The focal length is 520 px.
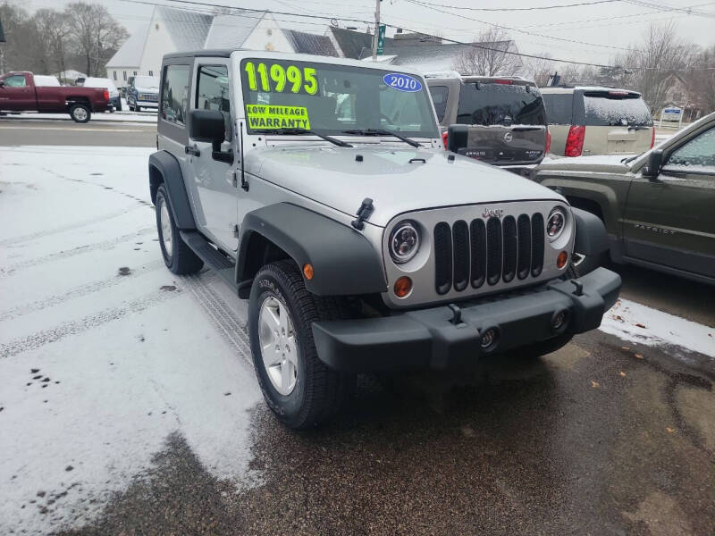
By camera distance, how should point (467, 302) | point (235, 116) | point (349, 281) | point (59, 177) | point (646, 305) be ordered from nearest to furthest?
point (349, 281)
point (467, 302)
point (235, 116)
point (646, 305)
point (59, 177)

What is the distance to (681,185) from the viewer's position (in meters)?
4.23

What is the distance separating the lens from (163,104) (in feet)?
17.0

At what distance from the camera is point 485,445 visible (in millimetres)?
2729

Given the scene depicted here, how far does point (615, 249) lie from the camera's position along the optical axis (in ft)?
16.1

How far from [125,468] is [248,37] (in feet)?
192

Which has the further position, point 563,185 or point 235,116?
point 563,185

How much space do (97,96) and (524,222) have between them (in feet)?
80.0

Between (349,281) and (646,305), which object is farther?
(646,305)

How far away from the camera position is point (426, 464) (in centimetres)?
257

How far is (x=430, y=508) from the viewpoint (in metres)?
2.29

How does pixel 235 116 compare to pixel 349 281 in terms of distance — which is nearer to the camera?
pixel 349 281

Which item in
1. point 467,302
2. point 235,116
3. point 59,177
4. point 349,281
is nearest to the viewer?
point 349,281

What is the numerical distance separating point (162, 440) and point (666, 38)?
52.5 m

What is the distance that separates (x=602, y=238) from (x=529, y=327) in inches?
38.7

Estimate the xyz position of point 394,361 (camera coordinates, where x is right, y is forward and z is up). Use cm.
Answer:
(16, 219, -40)

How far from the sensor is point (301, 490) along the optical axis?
7.79 feet

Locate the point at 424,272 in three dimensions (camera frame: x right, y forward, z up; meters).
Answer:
(0.31, 2.37, -0.02)

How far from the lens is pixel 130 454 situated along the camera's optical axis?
2.56 metres

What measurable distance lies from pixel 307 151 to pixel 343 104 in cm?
64

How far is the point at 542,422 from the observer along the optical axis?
9.61 ft

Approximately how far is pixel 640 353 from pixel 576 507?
188 centimetres

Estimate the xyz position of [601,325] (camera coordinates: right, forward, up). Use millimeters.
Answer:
(2008, 4242, -474)
